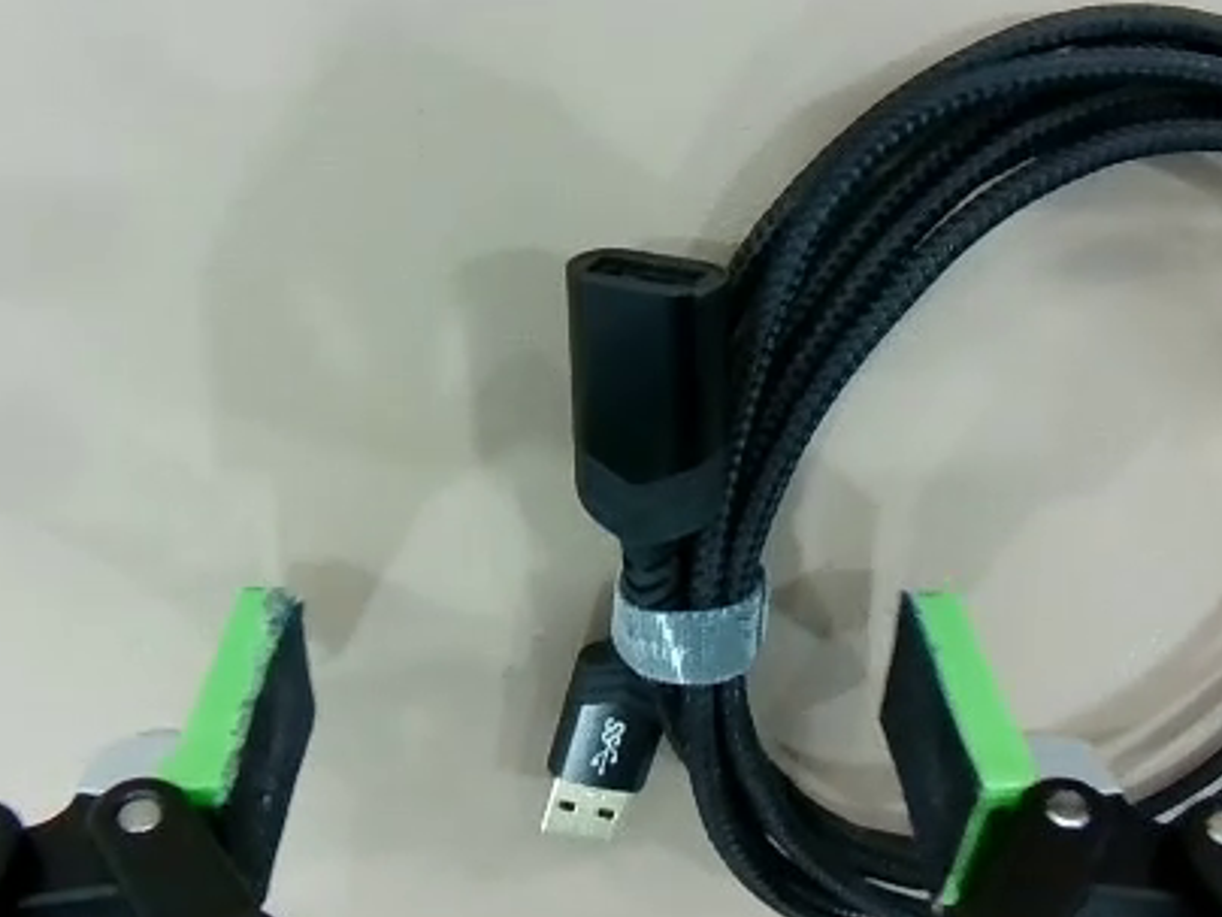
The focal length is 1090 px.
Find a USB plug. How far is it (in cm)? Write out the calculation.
Pixel: (606, 736)
Edges: (558, 732), (651, 759)
Size in pixels = sqrt((651 - 558)^2 + (759 - 732)^2) = 97 px
Real size: about 1.4 cm
Distance = focal length * real size / size in pixels = 1090 * 1.4 / 97 = 15.7 cm
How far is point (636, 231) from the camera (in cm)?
13.7
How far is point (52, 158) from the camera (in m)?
0.133
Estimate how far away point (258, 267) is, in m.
0.138
